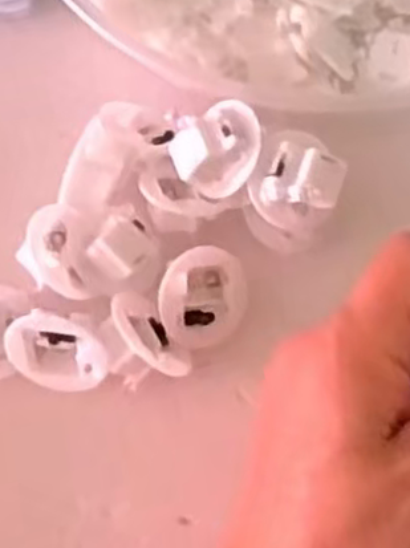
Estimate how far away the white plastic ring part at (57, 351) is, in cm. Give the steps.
Endpoints: (5, 354), (110, 354)
True size ≈ 3.3 cm
Size in pixels = 110 - 5 = 105 px
Focal length ≈ 960 px
Distance = focal length · true size / size in pixels = 960 · 3.3 / 105 = 30.2 cm
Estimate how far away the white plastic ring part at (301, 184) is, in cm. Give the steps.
Endpoints: (324, 145), (258, 241)
True size ≈ 3.9 cm
Size in pixels = √((324 - 258)² + (241 - 145)²) = 116 px
Distance = focal length · true size / size in pixels = 960 · 3.9 / 116 = 32.3 cm
